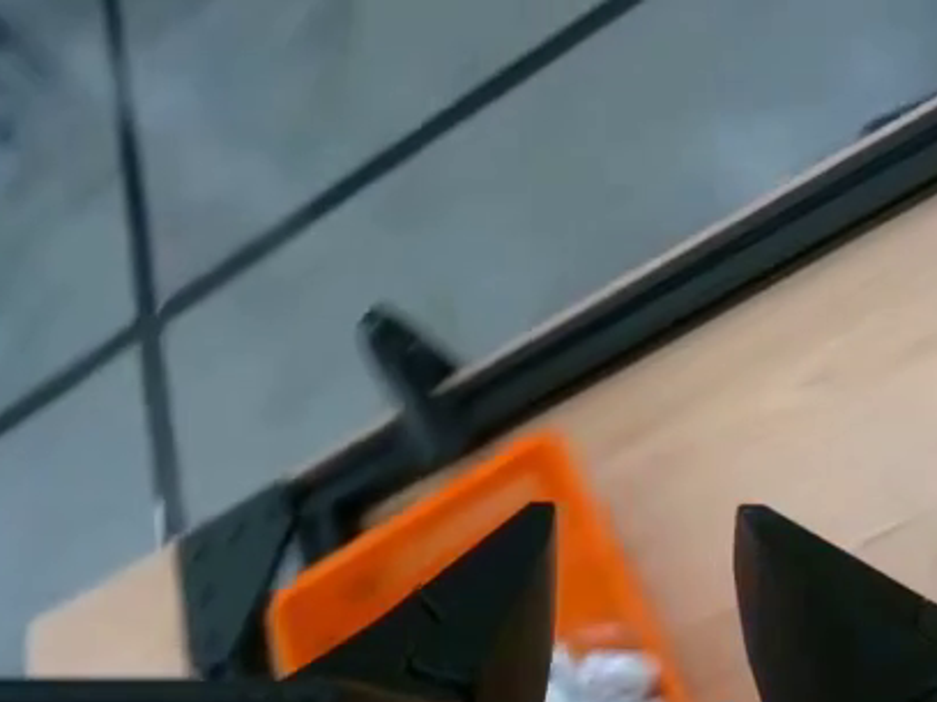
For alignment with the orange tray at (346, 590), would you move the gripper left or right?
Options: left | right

left

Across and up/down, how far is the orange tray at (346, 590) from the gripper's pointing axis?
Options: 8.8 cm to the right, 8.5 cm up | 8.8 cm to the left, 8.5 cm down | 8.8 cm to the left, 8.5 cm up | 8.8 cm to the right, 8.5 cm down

8.8 cm to the left, 8.5 cm down

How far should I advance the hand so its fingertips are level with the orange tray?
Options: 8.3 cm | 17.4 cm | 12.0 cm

12.0 cm

